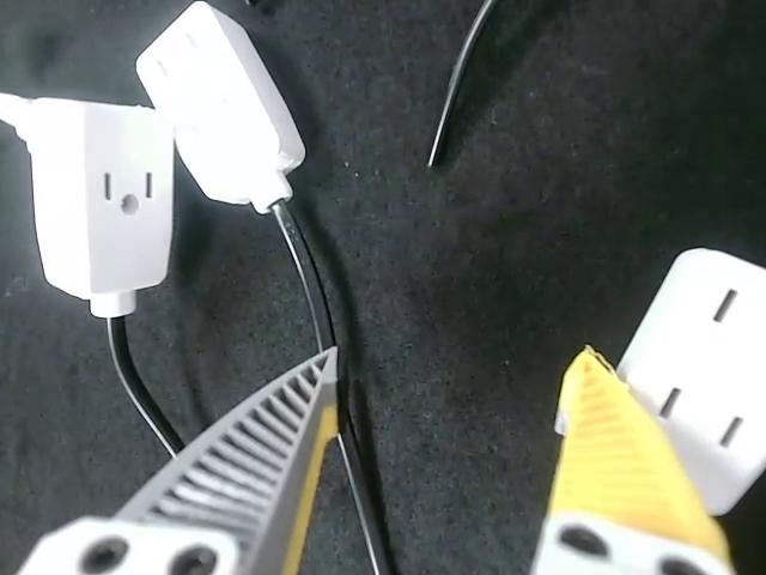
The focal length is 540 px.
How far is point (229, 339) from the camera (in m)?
0.17
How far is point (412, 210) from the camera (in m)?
0.15
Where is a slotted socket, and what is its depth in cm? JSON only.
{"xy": [706, 361], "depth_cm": 10.9}
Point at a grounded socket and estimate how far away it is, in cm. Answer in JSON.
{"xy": [102, 210], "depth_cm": 15.8}
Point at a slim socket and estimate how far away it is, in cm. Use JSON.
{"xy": [222, 101], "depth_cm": 15.5}
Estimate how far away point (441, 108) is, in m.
0.14
